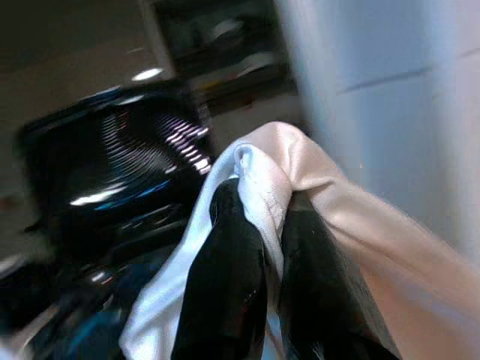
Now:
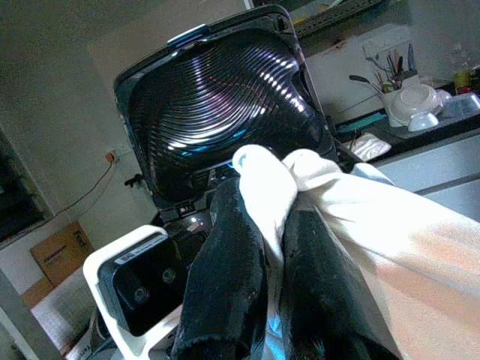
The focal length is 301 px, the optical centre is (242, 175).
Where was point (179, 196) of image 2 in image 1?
[83, 252]
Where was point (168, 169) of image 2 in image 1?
[72, 225]
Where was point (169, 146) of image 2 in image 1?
[76, 200]
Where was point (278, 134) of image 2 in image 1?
[184, 193]
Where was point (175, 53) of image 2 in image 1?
[87, 111]
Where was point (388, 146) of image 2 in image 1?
hidden
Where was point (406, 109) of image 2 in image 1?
hidden
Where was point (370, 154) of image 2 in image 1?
hidden
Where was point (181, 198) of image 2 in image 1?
[85, 254]
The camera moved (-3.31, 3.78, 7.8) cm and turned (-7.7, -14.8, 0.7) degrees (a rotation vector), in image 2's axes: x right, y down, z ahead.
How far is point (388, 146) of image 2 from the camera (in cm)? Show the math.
In image 1: hidden, so can't triangulate
Depth ≈ 106.6 cm
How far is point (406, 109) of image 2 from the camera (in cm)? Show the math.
In image 1: hidden, so can't triangulate
Depth ≈ 95.9 cm
